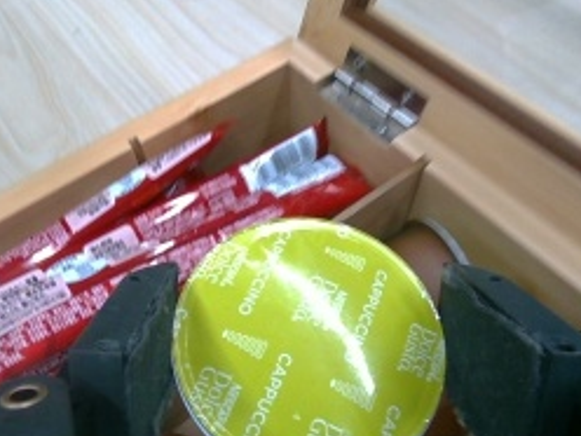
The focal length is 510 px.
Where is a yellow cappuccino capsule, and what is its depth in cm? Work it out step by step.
Position in the image: (308, 345)
Edge pixels: (174, 350), (443, 350)
Size in the image = 443 - 174 = 269 px
Physical size ~ 4.5 cm
Depth = focal length * physical size / size in the image = 510 * 4.5 / 269 = 8.5 cm
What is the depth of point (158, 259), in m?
0.150
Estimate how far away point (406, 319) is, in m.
0.085
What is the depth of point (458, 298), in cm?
8.7
